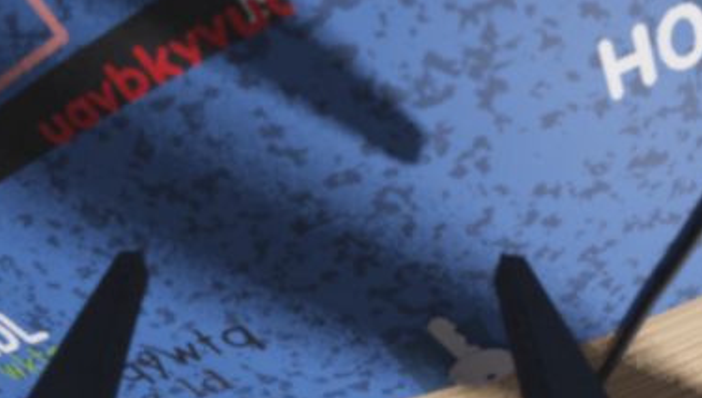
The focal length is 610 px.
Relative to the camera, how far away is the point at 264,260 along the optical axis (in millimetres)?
174

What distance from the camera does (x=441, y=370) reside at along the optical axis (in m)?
0.220

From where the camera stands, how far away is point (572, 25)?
131 millimetres

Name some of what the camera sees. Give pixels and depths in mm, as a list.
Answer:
- key (471,354): 207 mm

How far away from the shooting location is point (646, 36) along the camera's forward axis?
0.134 metres

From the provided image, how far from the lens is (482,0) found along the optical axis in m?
0.126

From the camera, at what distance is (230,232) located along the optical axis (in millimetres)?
166
